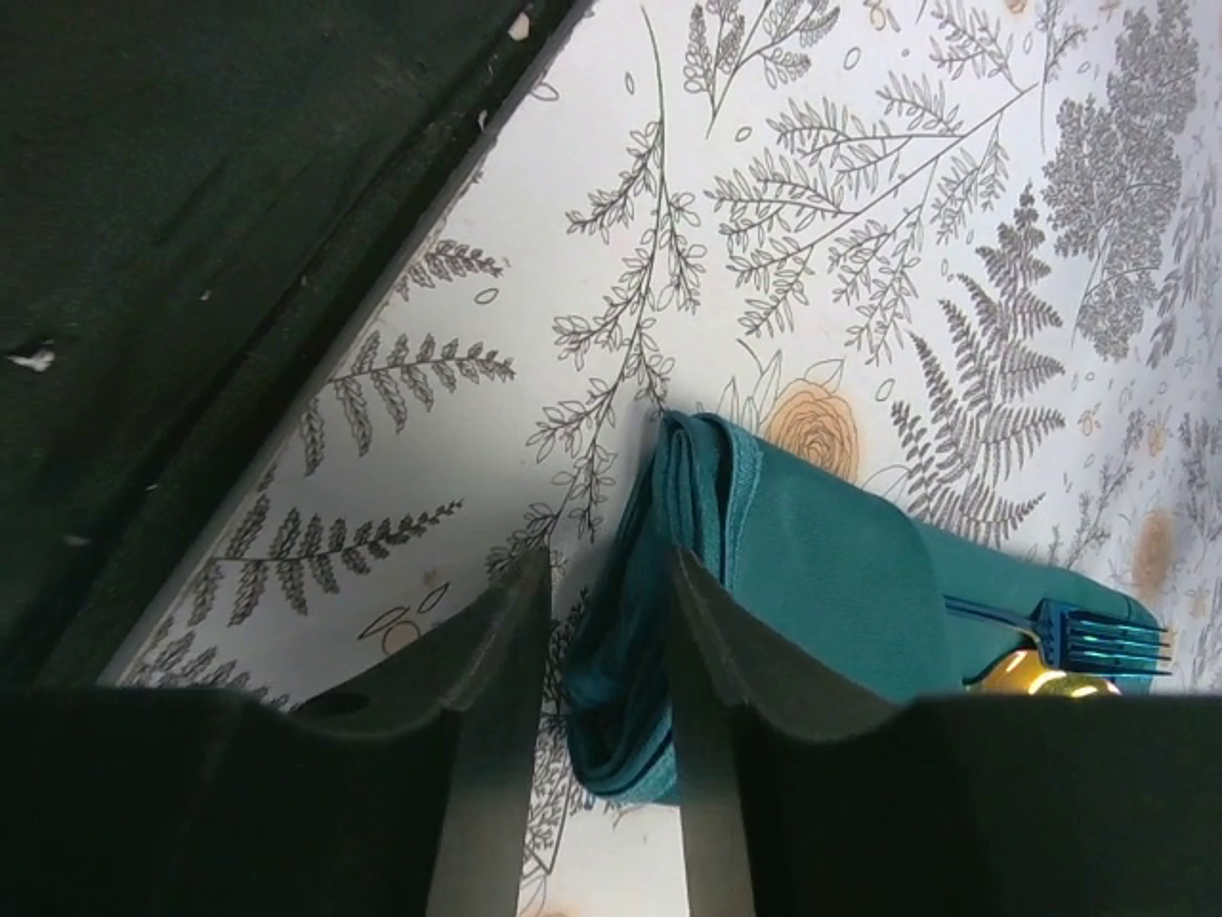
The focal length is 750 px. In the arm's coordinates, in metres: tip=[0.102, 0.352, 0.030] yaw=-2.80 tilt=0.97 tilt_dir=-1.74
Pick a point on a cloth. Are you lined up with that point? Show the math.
Cloth: at (812, 553)
Where the gripper would land, going straight down: (565, 552)
Error right in the picture ≈ 0.050 m
Error up in the picture ≈ -0.002 m
Picture right, in the arm's axes = (cos(yaw), sin(yaw)) = (cos(-2.80), sin(-2.80)) = (-0.942, -0.335)
Picture up, in the arm's axes = (-sin(yaw), cos(yaw)) = (0.335, -0.942)
Move = error right * picture right + error up * picture up = 0.050 * (-0.942, -0.335) + (-0.002) * (0.335, -0.942) = (-0.048, -0.015) m
Target = tip + move = (0.102, 0.352) + (-0.048, -0.015) = (0.054, 0.337) m
Length of the move = sqrt((-0.048)^2 + (-0.015)^2) = 0.050 m
Lined up (within 0.02 m)? 0.050 >= 0.02, so no
